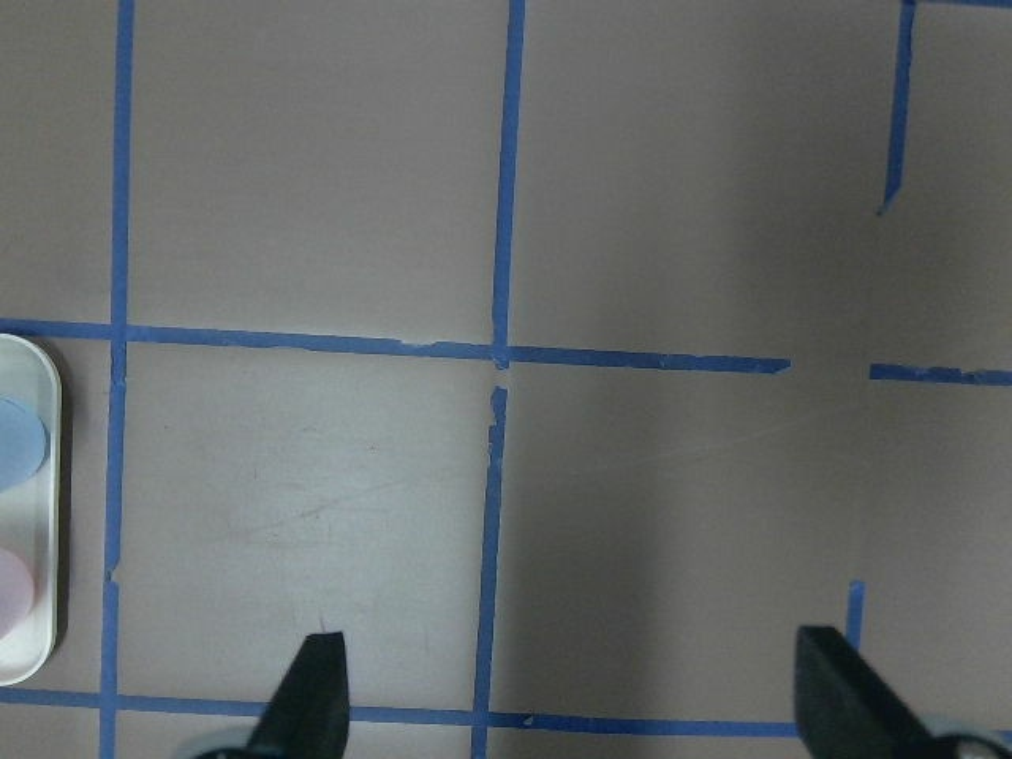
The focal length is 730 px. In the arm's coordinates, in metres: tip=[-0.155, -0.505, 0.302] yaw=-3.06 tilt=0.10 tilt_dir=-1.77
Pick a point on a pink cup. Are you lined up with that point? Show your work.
Pink cup: at (16, 577)
Going straight down, the gripper lands at: (520, 465)
Gap right in the picture ≈ -0.314 m
Gap up in the picture ≈ -0.063 m
Picture right, in the arm's axes = (cos(yaw), sin(yaw)) = (cos(-3.06), sin(-3.06)) = (-0.997, -0.082)
Picture up, in the arm's axes = (-sin(yaw), cos(yaw)) = (0.082, -0.997)
Move = gap right · picture right + gap up · picture up = -0.314 · (-0.997, -0.082) + (-0.063) · (0.082, -0.997) = (0.308, 0.089) m
Goal = tip + move = (-0.155, -0.505) + (0.308, 0.089) = (0.153, -0.416) m
Distance to move = √(0.308² + 0.089²) = 0.321 m
Lined up (within 0.02 m)? 0.321 ≥ 0.02, so no
